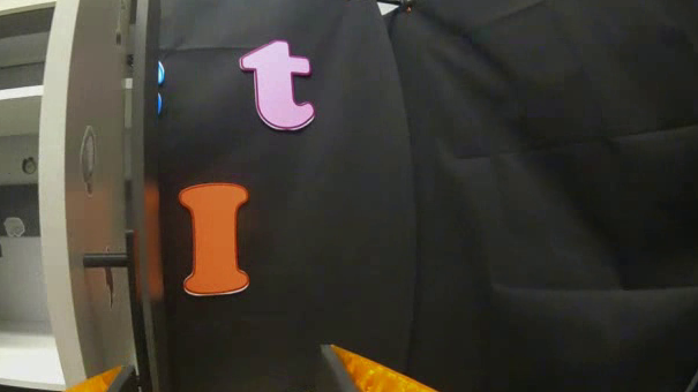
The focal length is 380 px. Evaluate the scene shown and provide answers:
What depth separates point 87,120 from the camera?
0.198 metres

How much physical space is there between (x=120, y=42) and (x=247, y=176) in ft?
1.986

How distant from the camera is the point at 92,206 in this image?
21.5 cm

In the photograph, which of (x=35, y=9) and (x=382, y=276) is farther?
(x=382, y=276)

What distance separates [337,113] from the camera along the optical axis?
103.7cm

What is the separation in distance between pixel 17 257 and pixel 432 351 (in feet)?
3.813

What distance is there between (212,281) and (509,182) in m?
0.830

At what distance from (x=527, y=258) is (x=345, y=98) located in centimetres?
70.5

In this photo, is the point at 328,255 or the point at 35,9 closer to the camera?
the point at 35,9

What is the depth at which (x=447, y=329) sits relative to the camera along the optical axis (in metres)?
1.036

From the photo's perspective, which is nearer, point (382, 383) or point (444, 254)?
point (382, 383)

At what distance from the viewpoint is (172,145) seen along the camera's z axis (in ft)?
2.742

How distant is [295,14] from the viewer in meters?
1.025

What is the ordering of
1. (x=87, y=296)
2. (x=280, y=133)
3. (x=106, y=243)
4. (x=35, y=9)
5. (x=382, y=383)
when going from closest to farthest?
(x=382, y=383)
(x=87, y=296)
(x=106, y=243)
(x=35, y=9)
(x=280, y=133)

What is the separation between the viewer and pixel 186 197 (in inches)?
33.29

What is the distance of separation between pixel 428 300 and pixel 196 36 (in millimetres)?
1099

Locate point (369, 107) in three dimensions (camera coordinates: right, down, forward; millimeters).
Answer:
(74, -294, 1087)

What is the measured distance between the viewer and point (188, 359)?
0.819 metres

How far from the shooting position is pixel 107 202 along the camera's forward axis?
0.274m

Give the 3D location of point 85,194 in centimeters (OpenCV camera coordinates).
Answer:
(-17.0, -0.3, 19.7)

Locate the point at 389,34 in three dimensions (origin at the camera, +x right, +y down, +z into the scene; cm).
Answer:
(18.7, -63.3, 119.7)

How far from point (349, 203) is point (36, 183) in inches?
30.96

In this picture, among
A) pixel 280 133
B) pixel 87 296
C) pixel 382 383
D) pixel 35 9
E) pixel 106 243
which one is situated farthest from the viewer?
pixel 280 133
